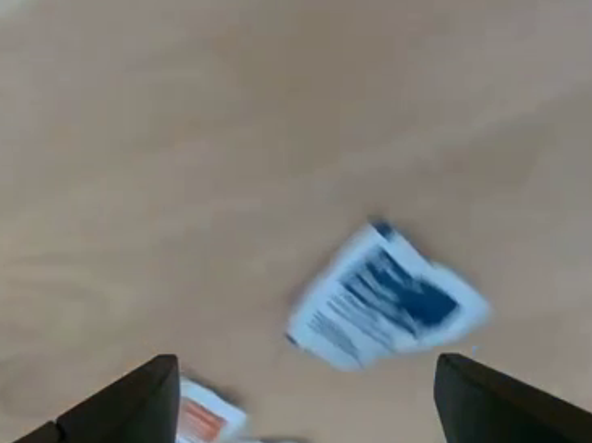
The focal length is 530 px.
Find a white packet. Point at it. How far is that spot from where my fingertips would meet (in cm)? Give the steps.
Where the fingertips would meet: at (305, 372), depth ~ 11.0 cm
White packet: at (387, 306), depth ~ 16.7 cm
Ahead = object depth - fingertip depth = 16.7 - 11.0 = 5.7 cm
Right of the fingertips ~ 3.2 cm
Down from the fingertips ~ -1.1 cm
Straight-line distance = sqrt(ahead**2 + right**2 + down**2) = sqrt(5.7**2 + 3.2**2 + (-1.1)**2) = 6.6 cm
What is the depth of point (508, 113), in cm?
14.0
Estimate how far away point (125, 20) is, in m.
0.135
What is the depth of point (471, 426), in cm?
9.1
